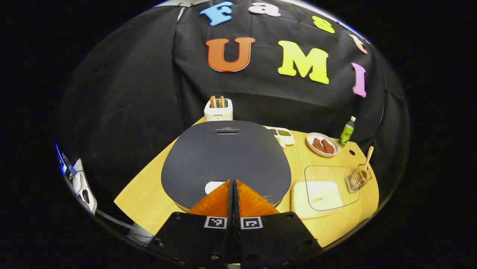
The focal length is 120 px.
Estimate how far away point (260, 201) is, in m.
0.09
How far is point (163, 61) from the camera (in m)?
0.52
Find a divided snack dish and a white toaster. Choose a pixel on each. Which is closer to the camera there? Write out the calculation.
Divided snack dish: pixel (282, 135), depth ≈ 57.5 cm
White toaster: pixel (218, 108), depth ≈ 48.9 cm
Depths: 48.9 < 57.5
Closer: white toaster
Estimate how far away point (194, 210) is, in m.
0.07
